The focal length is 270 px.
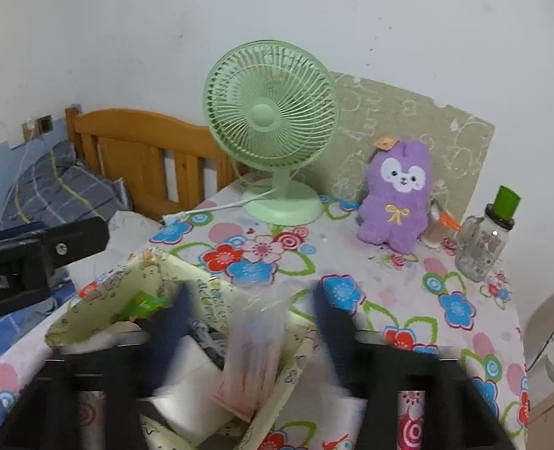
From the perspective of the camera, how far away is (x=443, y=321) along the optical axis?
0.339m

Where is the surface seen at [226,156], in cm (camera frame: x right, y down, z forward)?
(-12.6, -17.2, 64.8)

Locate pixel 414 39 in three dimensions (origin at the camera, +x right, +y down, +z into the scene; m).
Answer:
(0.286, -0.362, 0.378)

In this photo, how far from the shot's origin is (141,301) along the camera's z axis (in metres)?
0.241

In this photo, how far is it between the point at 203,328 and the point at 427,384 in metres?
0.236

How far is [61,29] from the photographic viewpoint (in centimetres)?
67.4

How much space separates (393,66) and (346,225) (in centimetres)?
34.9

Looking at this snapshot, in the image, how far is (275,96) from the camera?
34.0 centimetres

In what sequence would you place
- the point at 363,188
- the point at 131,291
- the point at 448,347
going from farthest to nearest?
the point at 363,188 → the point at 448,347 → the point at 131,291

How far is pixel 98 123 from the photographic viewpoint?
2.650 feet

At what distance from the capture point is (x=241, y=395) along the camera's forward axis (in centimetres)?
18.0

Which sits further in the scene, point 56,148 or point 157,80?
point 56,148

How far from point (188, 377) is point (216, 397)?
3.1 cm

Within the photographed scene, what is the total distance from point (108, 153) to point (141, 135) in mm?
262

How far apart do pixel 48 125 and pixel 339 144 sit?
1249mm

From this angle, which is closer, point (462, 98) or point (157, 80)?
point (462, 98)

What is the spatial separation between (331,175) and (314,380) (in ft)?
1.512

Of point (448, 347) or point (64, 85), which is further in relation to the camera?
point (64, 85)

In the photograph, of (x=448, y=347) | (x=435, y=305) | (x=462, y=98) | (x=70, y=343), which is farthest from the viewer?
(x=462, y=98)

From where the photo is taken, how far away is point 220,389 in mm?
190

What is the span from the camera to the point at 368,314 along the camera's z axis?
34.8 centimetres

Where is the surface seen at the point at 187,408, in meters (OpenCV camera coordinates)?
(-0.068, 0.150, 0.168)

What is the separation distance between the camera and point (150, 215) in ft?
2.988
